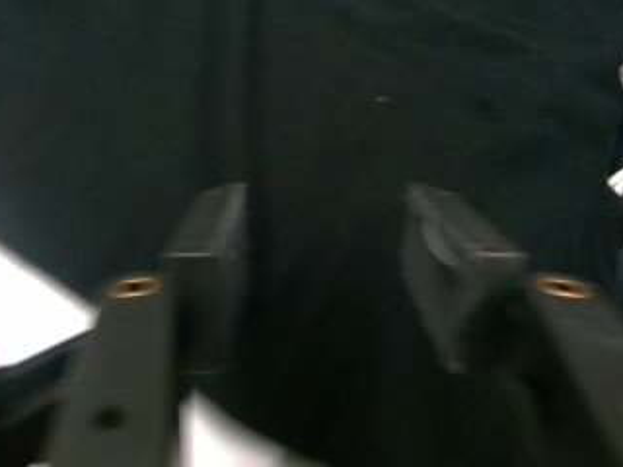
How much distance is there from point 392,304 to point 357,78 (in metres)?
0.10

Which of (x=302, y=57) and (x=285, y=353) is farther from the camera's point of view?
(x=302, y=57)

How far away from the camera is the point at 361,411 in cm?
12.2

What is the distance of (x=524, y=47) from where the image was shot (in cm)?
20.2

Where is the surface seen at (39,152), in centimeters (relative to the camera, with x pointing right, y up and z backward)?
(-10.1, 3.0, -15.2)

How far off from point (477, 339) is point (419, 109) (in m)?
0.12

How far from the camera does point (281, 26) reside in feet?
0.63

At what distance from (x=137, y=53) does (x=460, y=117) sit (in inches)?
5.51

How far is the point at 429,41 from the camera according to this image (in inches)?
7.89

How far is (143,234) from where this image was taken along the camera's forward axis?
0.15m

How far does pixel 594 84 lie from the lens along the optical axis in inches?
7.67

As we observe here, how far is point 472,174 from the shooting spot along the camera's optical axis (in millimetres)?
170

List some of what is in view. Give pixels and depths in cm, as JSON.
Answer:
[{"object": "dark fabric", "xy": [370, 96], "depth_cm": 18.3}]

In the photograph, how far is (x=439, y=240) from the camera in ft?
0.30

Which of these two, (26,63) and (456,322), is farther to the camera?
(26,63)

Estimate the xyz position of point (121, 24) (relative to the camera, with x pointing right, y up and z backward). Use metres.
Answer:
(-0.083, 0.092, -0.181)

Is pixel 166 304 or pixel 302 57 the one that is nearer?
pixel 166 304
